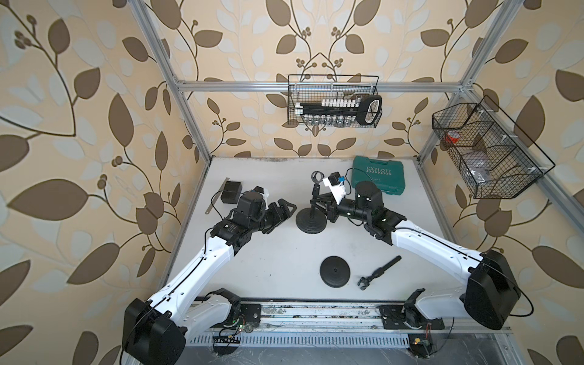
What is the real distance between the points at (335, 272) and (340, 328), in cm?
17.2
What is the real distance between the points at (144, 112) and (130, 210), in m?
0.340
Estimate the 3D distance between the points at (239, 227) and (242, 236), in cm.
2.6
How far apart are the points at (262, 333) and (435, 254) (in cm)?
58.2
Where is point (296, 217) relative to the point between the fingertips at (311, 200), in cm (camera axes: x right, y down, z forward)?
-5.2, 6.5, 5.4
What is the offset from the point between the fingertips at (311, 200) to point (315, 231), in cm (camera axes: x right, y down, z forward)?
1.5, 10.6, 0.7
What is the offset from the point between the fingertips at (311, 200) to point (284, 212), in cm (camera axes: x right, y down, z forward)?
-8.6, 3.3, -6.0
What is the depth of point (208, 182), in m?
1.131
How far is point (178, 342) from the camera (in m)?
0.417
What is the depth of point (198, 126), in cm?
111.3
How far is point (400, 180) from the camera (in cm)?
107.8
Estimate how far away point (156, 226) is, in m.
0.849
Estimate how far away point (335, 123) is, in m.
0.900
